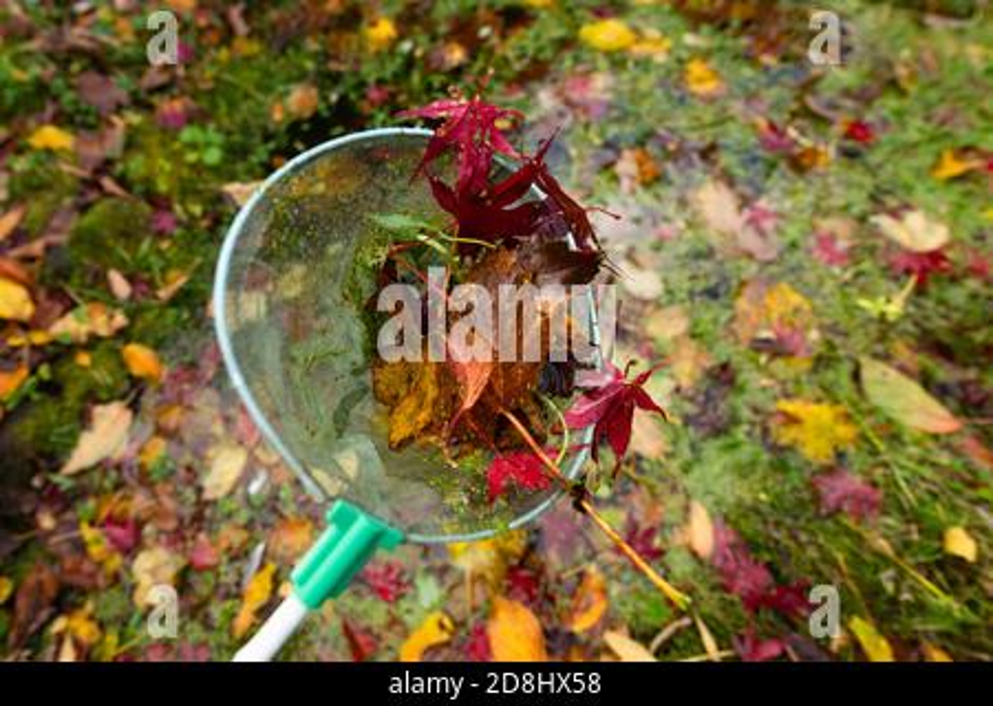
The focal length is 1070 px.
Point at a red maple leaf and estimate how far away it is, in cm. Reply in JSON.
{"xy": [466, 137], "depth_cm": 60.6}
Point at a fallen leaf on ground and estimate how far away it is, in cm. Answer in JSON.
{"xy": [905, 400], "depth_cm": 106.8}
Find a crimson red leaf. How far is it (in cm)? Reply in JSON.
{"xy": [612, 407], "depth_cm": 61.9}
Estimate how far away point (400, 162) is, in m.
0.70
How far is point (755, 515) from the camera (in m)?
1.03
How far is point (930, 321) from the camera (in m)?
1.12
